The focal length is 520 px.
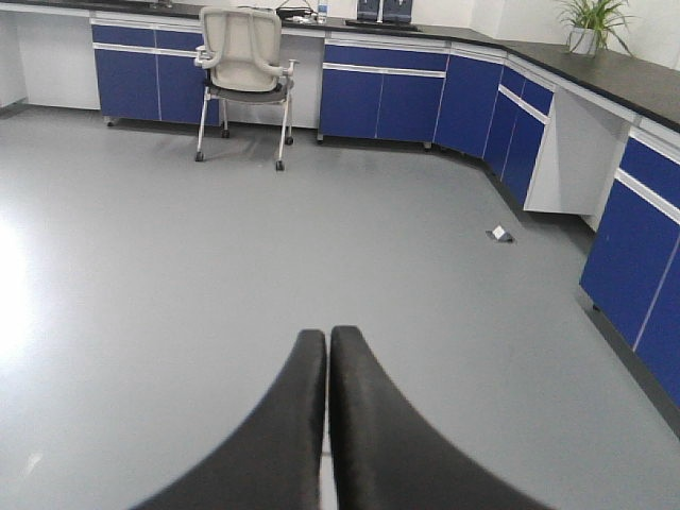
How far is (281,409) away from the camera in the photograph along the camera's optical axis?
0.270ft

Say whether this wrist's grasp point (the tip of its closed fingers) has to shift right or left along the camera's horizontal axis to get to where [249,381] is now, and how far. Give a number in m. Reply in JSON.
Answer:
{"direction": "left", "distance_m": 0.223}

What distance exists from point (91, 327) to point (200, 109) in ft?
6.889

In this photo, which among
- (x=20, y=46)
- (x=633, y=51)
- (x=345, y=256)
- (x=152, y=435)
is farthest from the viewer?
(x=20, y=46)

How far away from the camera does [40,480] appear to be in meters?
1.169

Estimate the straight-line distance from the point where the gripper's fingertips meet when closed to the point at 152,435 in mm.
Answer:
1342

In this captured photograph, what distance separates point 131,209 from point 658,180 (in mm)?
2074

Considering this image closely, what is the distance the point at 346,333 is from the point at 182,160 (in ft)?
10.174

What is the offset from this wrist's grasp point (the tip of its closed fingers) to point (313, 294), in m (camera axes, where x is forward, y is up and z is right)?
(1.784, -0.203, -0.052)

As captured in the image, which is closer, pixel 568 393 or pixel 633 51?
pixel 568 393

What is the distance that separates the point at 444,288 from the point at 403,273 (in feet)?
0.571

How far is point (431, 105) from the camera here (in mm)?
3405

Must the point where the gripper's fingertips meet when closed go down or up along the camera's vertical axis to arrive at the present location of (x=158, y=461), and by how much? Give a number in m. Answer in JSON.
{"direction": "down", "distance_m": 0.510}

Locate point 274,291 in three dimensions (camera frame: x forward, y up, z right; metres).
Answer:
(1.909, -0.222, -0.195)

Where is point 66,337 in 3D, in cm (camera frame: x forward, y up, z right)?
(160.4, -32.4, -79.4)

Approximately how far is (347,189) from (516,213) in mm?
889

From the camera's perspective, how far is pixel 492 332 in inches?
69.83

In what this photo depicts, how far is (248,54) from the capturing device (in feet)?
9.270

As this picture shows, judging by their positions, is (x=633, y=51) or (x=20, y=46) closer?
(x=633, y=51)

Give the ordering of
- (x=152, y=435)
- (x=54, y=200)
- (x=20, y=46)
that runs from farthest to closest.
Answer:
(x=20, y=46), (x=54, y=200), (x=152, y=435)

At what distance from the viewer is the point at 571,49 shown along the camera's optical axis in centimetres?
289.4

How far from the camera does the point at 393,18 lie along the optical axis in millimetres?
3777

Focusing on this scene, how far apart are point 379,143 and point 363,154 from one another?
28.4 centimetres

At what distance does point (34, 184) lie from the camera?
102.77 inches

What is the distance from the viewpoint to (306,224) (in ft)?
7.939

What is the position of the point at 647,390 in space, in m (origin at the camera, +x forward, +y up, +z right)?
(1.559, -0.472, 0.942)

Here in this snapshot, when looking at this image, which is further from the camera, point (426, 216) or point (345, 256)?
point (426, 216)
